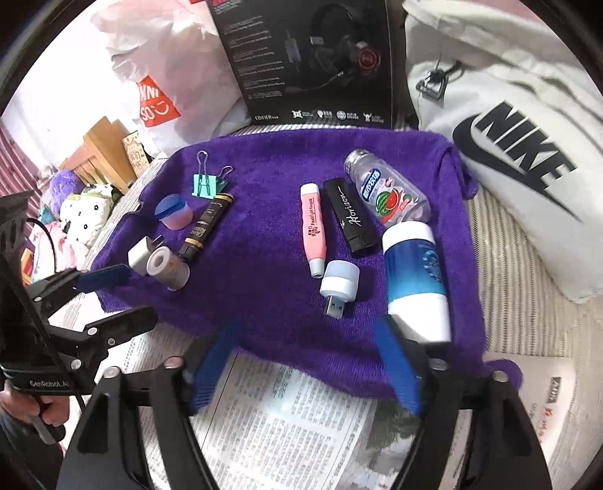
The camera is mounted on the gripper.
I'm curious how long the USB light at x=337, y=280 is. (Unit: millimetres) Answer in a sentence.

Based on the photo, the length of the USB light at x=337, y=280 is estimated at 35 millimetres.

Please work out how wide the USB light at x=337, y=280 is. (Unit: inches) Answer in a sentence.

The USB light at x=337, y=280 has a width of 0.9 inches.

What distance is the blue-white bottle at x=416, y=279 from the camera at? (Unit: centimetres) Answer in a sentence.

The estimated depth of the blue-white bottle at x=416, y=279 from the camera is 11.5 centimetres.

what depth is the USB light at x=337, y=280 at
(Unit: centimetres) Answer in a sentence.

The USB light at x=337, y=280 has a depth from the camera of 13.7 centimetres.

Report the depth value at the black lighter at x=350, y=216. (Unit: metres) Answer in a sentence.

The black lighter at x=350, y=216 sits 0.173 metres from the camera.

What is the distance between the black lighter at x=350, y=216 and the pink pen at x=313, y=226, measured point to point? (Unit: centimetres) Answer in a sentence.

distance from the black lighter at x=350, y=216 to the pink pen at x=313, y=226 is roughly 2.9 centimetres

